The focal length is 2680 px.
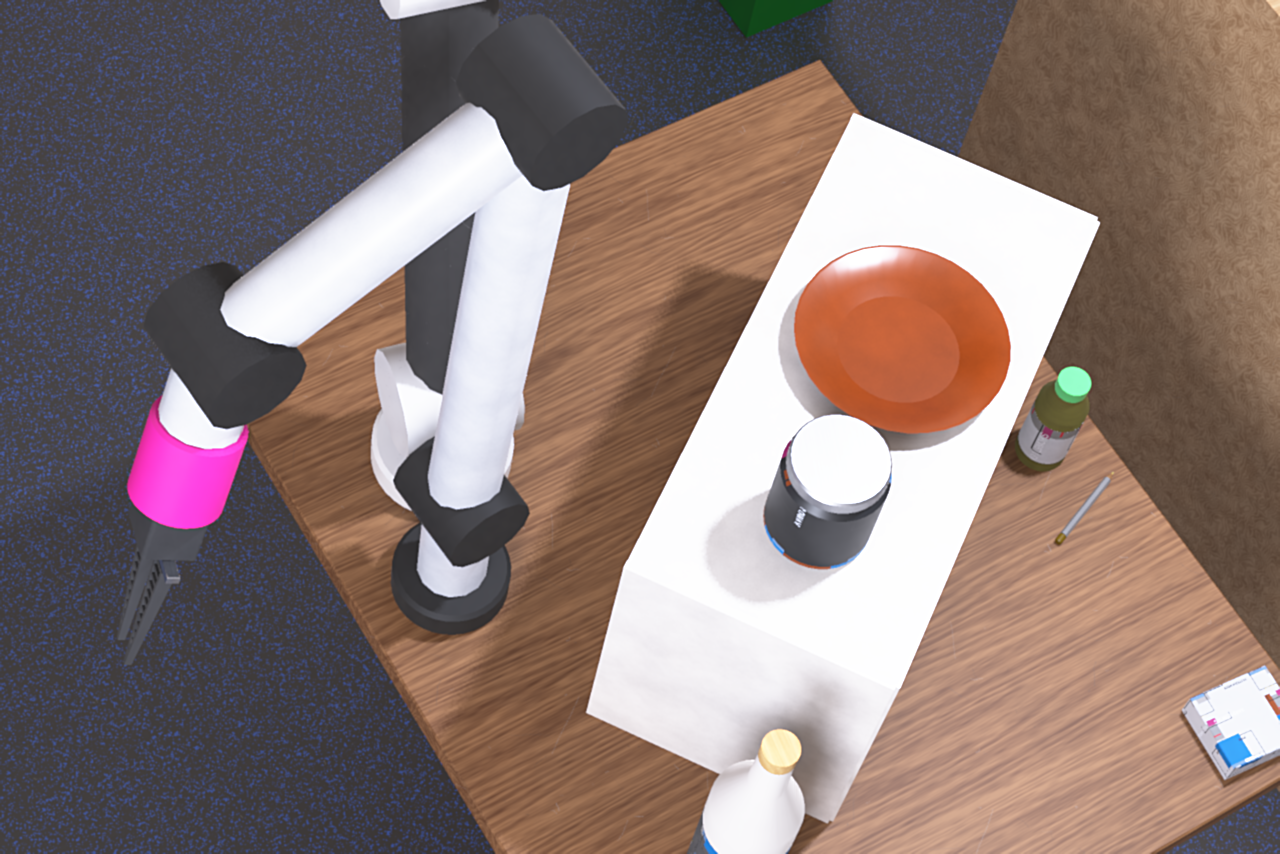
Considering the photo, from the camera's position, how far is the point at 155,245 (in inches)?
129.01

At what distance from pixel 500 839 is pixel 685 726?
0.18m

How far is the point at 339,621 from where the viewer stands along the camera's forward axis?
3.06 meters

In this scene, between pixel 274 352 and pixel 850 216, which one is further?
pixel 850 216

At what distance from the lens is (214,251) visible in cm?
328.3

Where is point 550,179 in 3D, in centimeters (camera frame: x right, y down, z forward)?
(-6.0, -16.5, 178.1)

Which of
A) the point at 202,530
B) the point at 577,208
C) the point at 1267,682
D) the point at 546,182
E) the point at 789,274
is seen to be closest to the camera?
the point at 546,182

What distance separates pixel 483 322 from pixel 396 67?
155.2 centimetres

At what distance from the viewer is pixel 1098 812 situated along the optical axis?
2345mm

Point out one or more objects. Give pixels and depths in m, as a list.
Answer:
- box (1238, 721): 2.376 m
- bottle (754, 803): 2.062 m

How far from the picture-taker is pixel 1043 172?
2985 mm

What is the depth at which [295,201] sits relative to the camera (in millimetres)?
3333

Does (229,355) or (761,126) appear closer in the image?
(229,355)

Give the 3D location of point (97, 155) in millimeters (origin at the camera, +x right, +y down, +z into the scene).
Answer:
(-675, -338, 3331)

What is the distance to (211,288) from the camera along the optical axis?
1.86m

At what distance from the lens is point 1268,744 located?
2368 mm

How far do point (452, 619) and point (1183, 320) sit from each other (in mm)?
959

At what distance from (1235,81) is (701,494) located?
2.669 ft
